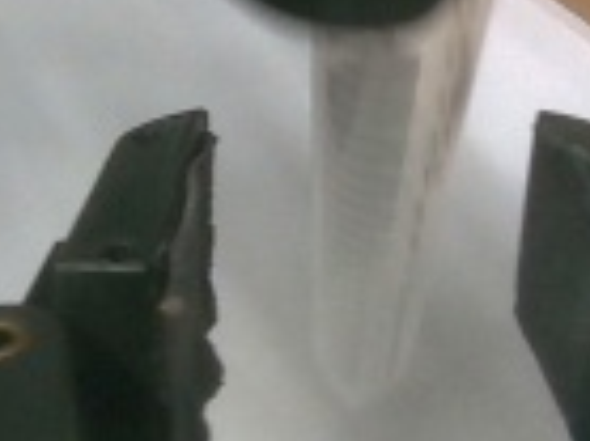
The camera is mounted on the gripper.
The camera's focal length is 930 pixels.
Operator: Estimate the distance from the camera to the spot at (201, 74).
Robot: 0.280 m
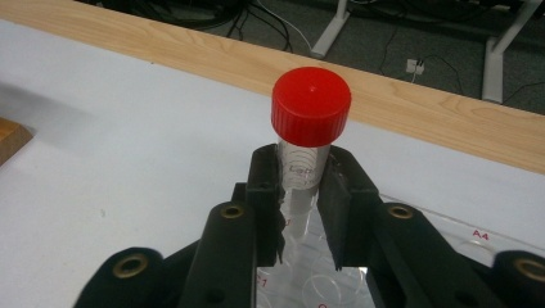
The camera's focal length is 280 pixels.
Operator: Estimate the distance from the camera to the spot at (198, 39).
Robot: 0.348 m
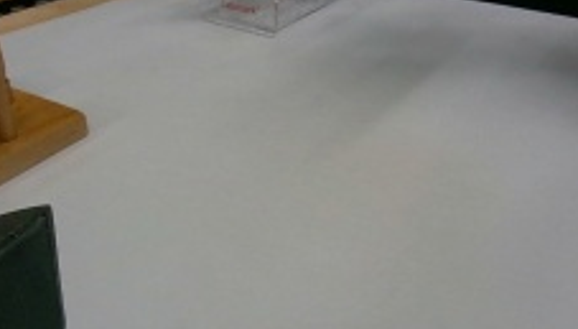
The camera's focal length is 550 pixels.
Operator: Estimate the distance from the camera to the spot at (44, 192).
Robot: 0.283 m
